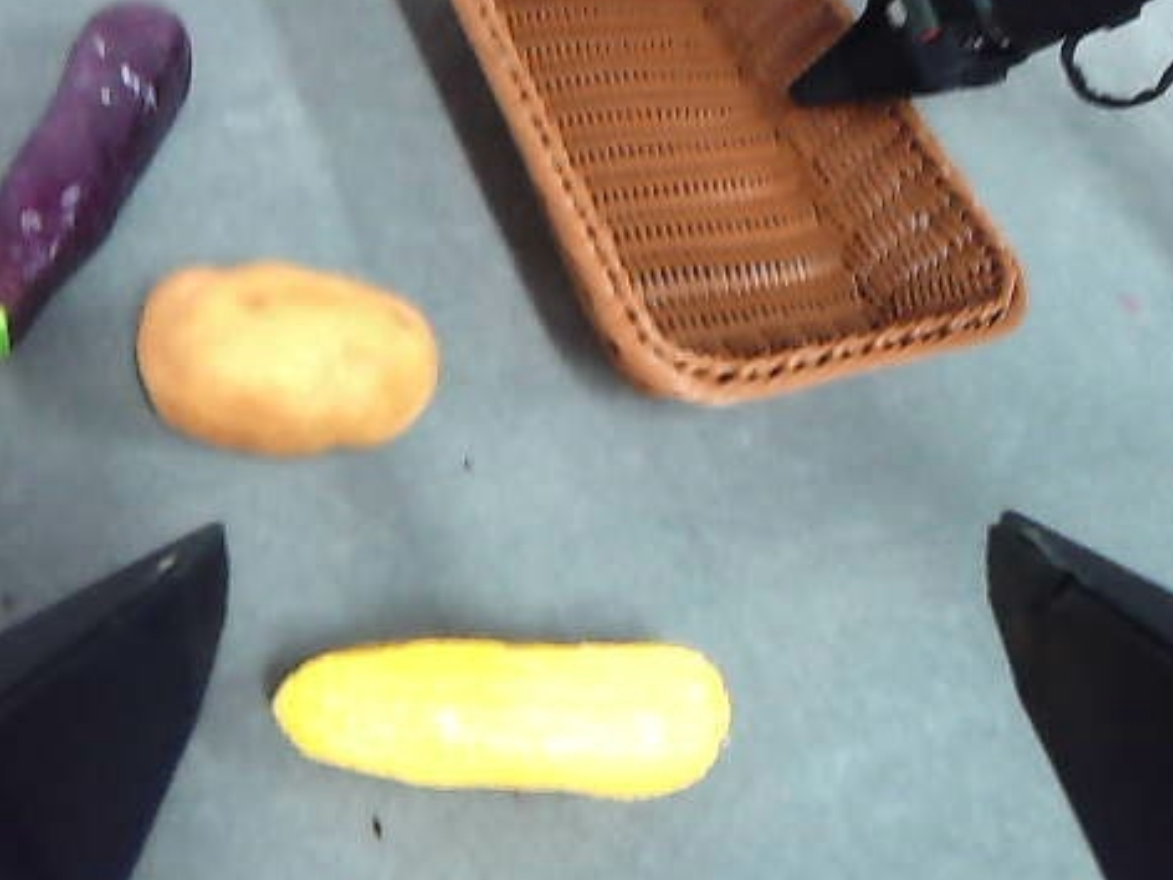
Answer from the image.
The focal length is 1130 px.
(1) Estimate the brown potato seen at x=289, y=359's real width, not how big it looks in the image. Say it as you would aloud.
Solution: Six centimetres
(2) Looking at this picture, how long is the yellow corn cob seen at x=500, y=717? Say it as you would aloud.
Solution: Fourteen centimetres
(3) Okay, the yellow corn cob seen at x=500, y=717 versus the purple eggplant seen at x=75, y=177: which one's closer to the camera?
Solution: The yellow corn cob
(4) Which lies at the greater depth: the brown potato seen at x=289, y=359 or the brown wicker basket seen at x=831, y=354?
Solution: The brown wicker basket
